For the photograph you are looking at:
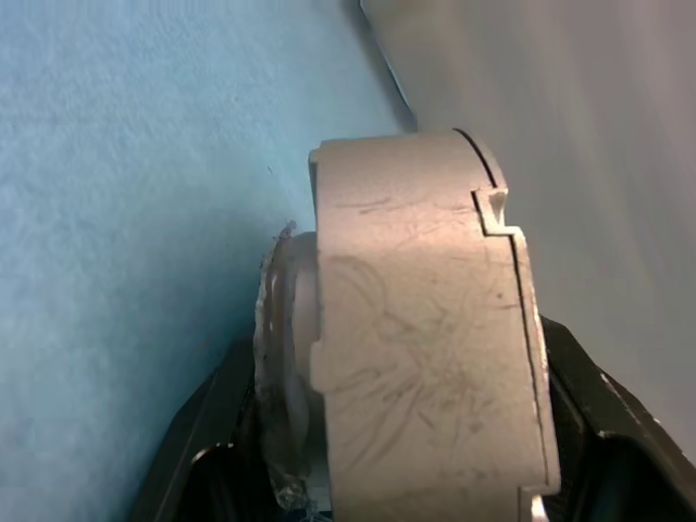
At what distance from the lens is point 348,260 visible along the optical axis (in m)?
0.06

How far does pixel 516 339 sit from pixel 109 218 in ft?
0.24

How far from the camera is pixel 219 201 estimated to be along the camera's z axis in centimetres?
11.2

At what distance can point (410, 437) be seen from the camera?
0.198 feet

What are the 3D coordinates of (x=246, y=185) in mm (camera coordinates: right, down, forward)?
(-30, -24, 128)

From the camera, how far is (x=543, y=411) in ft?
0.20

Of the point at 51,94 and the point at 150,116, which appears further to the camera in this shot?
the point at 150,116

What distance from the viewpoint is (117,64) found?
0.10 metres

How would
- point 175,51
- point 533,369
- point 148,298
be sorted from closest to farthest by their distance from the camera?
1. point 533,369
2. point 148,298
3. point 175,51

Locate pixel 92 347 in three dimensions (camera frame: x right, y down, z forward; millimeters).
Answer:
(-42, 13, 70)

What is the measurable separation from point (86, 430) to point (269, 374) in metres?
0.03

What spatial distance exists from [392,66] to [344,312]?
431 mm

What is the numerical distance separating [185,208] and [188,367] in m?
0.04

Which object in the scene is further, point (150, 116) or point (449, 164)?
point (150, 116)

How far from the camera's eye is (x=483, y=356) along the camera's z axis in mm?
61

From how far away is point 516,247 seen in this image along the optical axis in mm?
66

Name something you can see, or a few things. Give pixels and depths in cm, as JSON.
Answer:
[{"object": "drum", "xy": [424, 327], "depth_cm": 6.2}]

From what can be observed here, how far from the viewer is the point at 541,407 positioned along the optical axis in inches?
2.37
